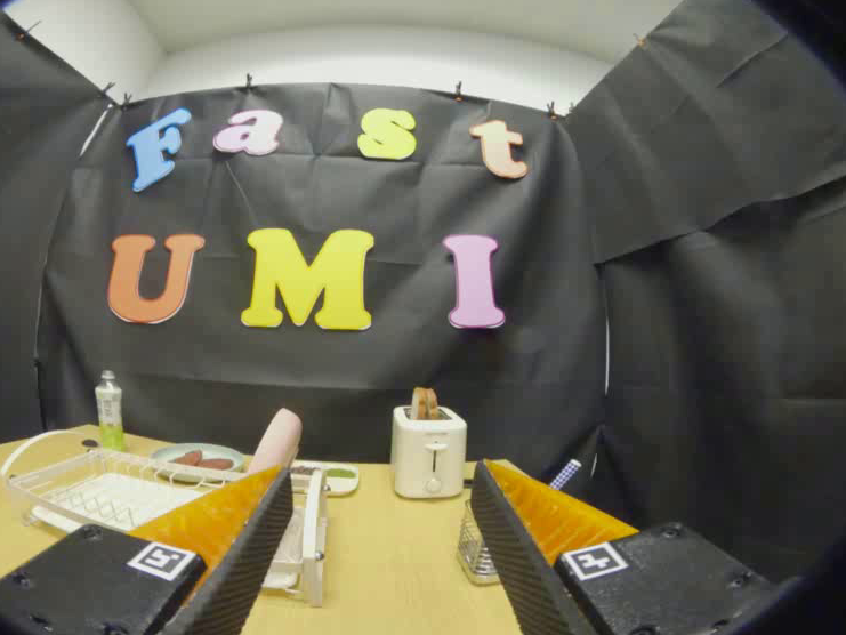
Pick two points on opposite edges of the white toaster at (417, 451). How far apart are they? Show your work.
True span ≈ 12.9 cm
Edges: (390, 451), (465, 453)
Apparent span = √((465 - 390)² + (453 - 451)²) = 75 px
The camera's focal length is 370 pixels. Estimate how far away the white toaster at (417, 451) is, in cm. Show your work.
Distance = focal length · true span / apparent span = 370 · 12.9 / 75 = 63.6 cm
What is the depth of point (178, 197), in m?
0.931
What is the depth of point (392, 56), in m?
1.165
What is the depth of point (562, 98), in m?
1.169
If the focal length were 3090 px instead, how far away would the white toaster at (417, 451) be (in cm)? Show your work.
Distance = focal length · true span / apparent span = 3090 · 12.9 / 75 = 531.5 cm
